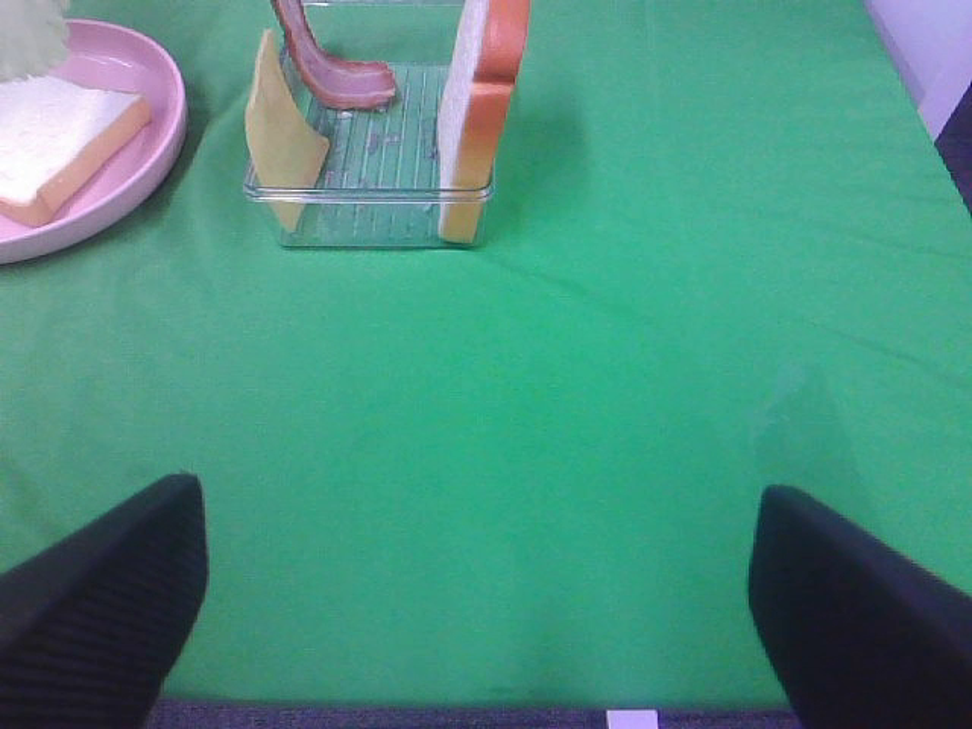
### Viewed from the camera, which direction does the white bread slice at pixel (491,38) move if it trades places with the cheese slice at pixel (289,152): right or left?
left

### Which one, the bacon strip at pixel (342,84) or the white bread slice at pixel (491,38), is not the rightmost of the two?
the bacon strip

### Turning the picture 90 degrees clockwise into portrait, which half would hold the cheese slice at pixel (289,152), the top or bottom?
top

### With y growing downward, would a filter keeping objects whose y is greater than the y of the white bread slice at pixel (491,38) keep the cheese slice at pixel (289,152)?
yes

